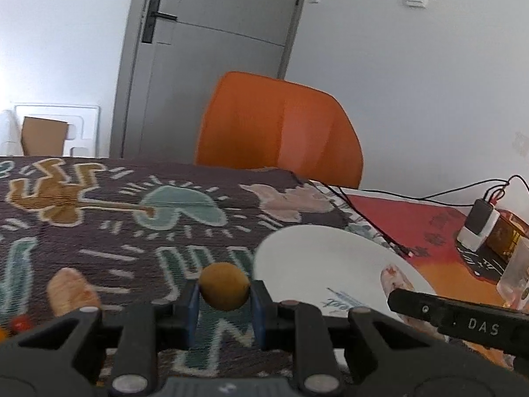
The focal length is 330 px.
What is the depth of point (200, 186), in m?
0.47
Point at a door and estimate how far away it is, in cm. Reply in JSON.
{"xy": [213, 35], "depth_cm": 149.8}
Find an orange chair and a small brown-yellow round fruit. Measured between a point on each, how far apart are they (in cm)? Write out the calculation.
Orange chair: pixel (279, 132), depth ≈ 84.2 cm
Small brown-yellow round fruit: pixel (224, 286), depth ≈ 13.6 cm
Offset across the image ≈ 27.7 cm
Depth offset = 84.2 - 13.6 = 70.6 cm
Distance = √(offset across the image² + depth offset²) = √(27.7² + 70.6²) = 75.8 cm
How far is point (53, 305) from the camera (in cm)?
22.0
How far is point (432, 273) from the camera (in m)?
0.41
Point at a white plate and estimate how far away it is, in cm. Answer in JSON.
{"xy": [319, 264], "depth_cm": 34.0}
